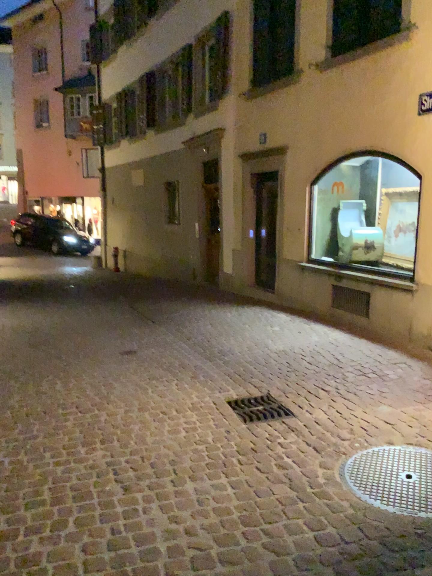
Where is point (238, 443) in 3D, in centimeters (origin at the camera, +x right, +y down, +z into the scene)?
(15, 100, 296)

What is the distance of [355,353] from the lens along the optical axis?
4.74m

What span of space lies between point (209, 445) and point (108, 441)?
631mm

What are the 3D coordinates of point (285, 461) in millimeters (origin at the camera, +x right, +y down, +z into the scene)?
(404, 1028, 2727)

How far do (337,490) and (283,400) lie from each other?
1.26 m

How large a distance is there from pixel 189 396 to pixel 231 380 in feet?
1.67

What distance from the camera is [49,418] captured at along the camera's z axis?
3299mm

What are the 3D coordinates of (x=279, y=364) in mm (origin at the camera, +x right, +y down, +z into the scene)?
(607, 787, 4527)

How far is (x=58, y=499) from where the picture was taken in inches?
91.0

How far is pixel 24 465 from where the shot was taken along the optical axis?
263 centimetres

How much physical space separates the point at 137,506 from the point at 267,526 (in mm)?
621

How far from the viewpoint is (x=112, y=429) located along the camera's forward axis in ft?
10.3

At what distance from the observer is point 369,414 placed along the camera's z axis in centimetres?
336

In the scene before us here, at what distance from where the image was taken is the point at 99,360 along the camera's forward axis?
4.68 meters

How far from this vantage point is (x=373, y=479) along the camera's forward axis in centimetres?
253

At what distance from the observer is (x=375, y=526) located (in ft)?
7.01
